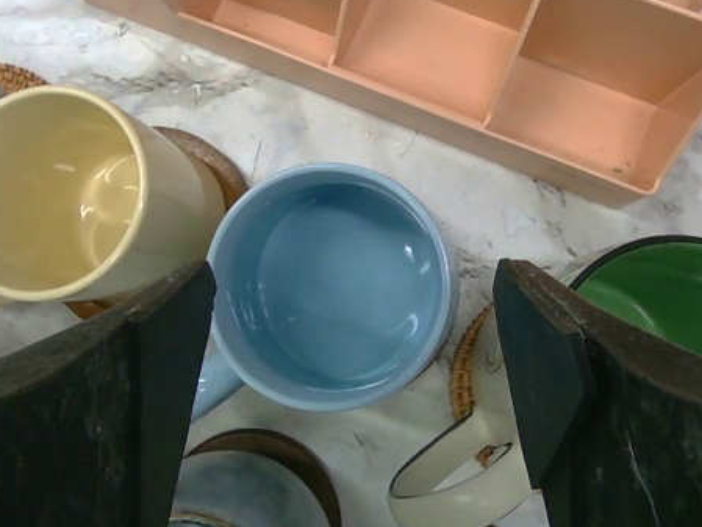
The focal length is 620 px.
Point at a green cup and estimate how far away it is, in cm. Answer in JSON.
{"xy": [696, 293], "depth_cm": 23.8}
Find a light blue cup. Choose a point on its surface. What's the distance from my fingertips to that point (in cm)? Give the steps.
Where the fingertips would meet: at (353, 270), depth ≈ 14.9 cm
Light blue cup: at (332, 261), depth ≈ 30.5 cm
Ahead = object depth - fingertip depth = 30.5 - 14.9 = 15.6 cm
Right of the fingertips ≈ -1.7 cm
Down from the fingertips ≈ 1.5 cm
Straight-line distance = √(ahead² + right² + down²) = √(15.6² + (-1.7)² + 1.5²) = 15.8 cm
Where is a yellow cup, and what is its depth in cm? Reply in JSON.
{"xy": [68, 200], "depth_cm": 29.7}
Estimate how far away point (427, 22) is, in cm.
31.3
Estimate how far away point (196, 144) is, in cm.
32.5
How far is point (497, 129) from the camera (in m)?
0.326
